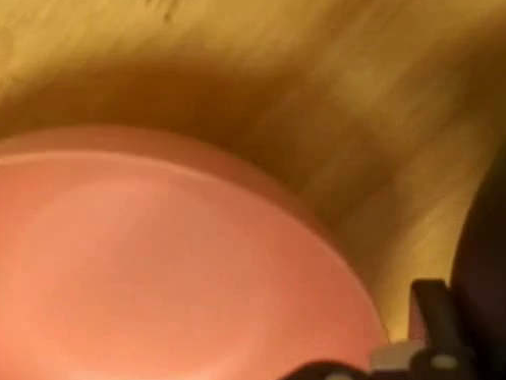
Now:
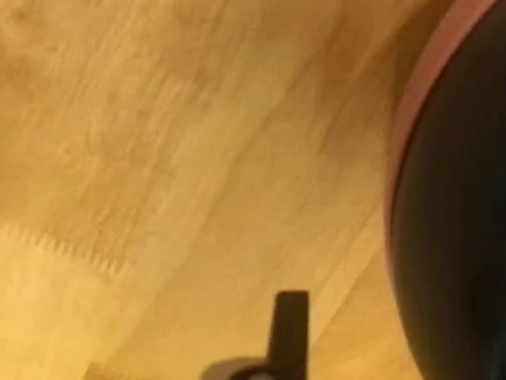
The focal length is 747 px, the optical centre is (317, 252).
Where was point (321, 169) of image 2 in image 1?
out of view
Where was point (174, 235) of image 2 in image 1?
out of view
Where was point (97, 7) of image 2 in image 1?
out of view
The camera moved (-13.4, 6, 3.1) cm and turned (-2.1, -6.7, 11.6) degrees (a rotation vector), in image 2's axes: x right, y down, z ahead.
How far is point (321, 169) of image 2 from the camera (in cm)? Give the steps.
In image 1: out of view, so can't triangulate
Depth ≈ 25.8 cm
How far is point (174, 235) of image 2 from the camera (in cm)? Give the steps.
In image 1: out of view, so can't triangulate
Depth ≈ 26.8 cm
